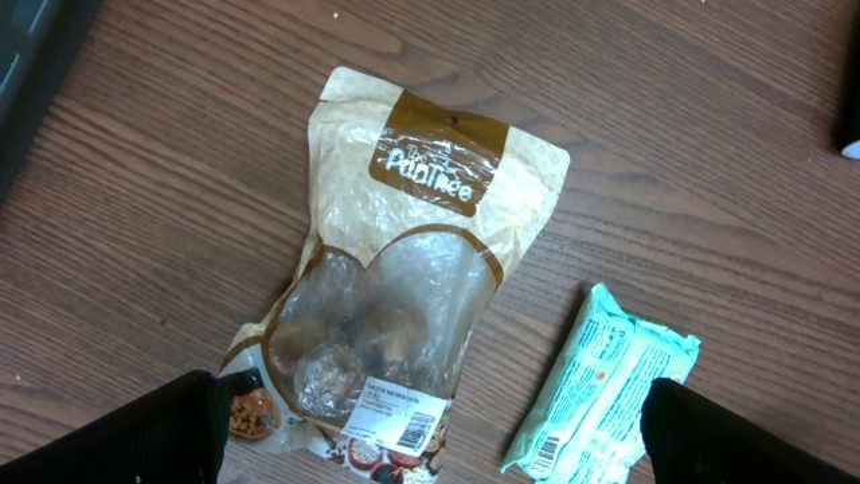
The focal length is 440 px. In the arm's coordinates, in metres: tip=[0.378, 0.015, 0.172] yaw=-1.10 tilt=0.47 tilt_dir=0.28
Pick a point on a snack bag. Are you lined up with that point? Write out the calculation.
Snack bag: pixel (437, 182)
Going straight down, the gripper lands at: (405, 305)
Gap right in the picture ≈ 0.019 m
Gap up in the picture ≈ 0.070 m
Picture right, in the arm's axes = (cos(yaw), sin(yaw)) = (cos(-1.10), sin(-1.10)) = (0.454, -0.891)
Picture up, in the arm's axes = (-sin(yaw), cos(yaw)) = (0.891, 0.454)
Move = gap right · picture right + gap up · picture up = 0.019 · (0.454, -0.891) + 0.070 · (0.891, 0.454) = (0.071, 0.015) m
Target = tip + move = (0.378, 0.015) + (0.071, 0.015) = (0.449, 0.030) m
Length of the move = √(0.071² + 0.015²) = 0.073 m
Lined up (within 0.02 m)? 0.073 ≥ 0.02, so no
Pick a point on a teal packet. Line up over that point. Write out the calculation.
Teal packet: pixel (578, 445)
Going straight down, the gripper lands at: (405, 305)
Gap right in the picture ≈ 0.106 m
Gap up in the picture ≈ -0.088 m
Picture right, in the arm's axes = (cos(yaw), sin(yaw)) = (cos(-1.10), sin(-1.10)) = (0.454, -0.891)
Picture up, in the arm's axes = (-sin(yaw), cos(yaw)) = (0.891, 0.454)
Move = gap right · picture right + gap up · picture up = 0.106 · (0.454, -0.891) + (-0.088) · (0.891, 0.454) = (-0.030, -0.134) m
Target = tip + move = (0.378, 0.015) + (-0.030, -0.134) = (0.348, -0.119) m
Length of the move = √((-0.030)² + (-0.134)²) = 0.137 m
Lined up before the move (within 0.02 m)? 0.137 ≥ 0.02, so no
